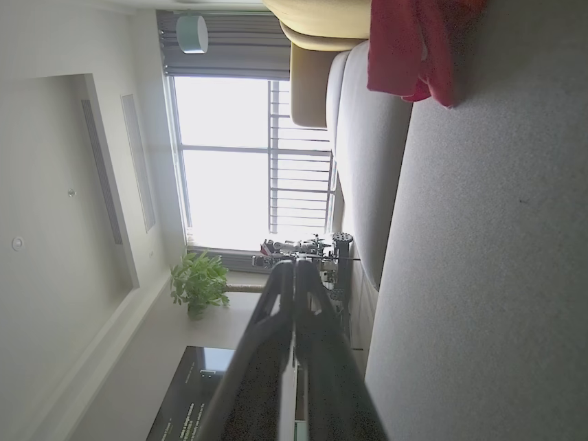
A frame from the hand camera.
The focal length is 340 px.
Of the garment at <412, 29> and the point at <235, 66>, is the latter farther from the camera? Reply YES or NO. YES
